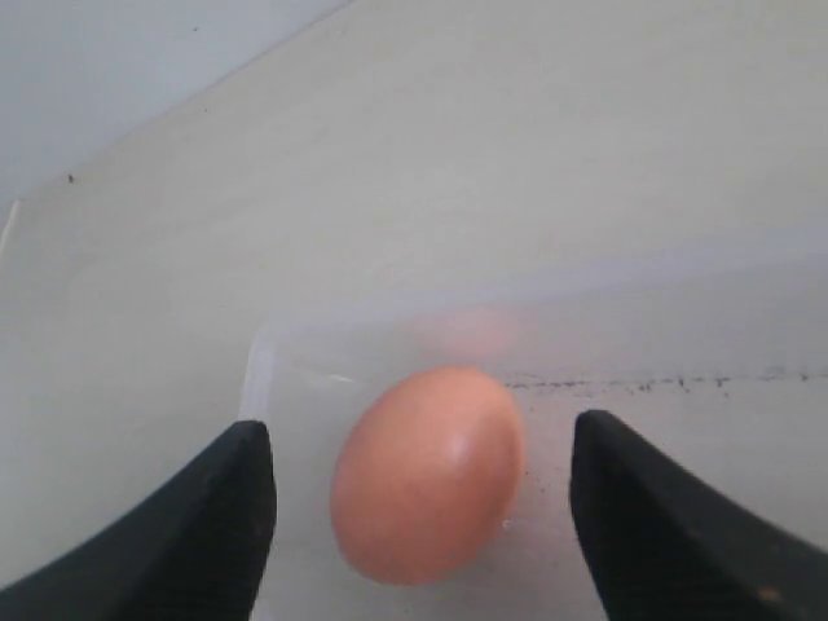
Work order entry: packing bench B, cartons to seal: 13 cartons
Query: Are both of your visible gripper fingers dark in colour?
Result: Yes, both are dark.
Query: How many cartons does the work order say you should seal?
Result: 13 cartons
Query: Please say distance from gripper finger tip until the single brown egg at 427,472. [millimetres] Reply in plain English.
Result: approx 26 mm
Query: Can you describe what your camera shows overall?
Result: A smooth, orange-brown object shaped like an egg rests on a pale surface near a low, whitish edge or wall. Small dark specks run along the line where the surface meets that edge. The tips of my two gripper fingers show at the bottom of the view.
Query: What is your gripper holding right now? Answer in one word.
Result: Nothing
